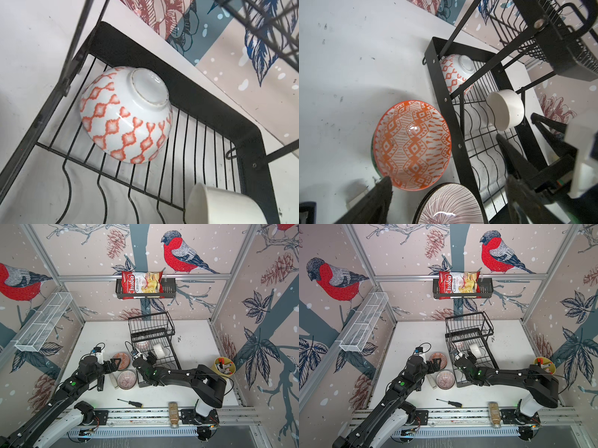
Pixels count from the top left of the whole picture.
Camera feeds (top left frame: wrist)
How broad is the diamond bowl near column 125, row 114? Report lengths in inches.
4.0 inches

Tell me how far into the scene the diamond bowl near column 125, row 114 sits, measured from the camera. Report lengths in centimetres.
23.0 centimetres

